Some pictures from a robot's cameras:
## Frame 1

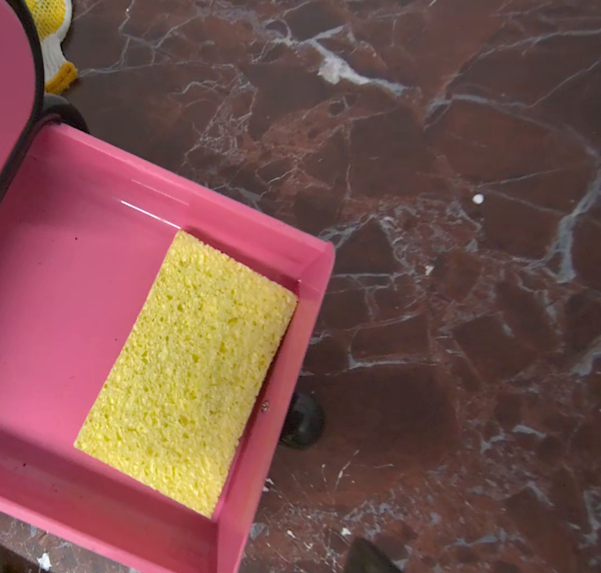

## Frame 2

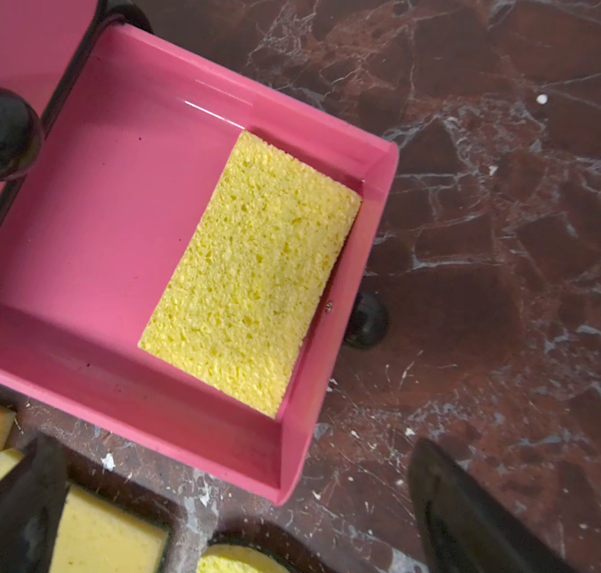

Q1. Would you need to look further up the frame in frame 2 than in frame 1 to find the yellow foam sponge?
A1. Yes.

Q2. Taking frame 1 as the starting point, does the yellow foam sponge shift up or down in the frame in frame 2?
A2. Up.

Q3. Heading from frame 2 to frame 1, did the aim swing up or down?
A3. Up.

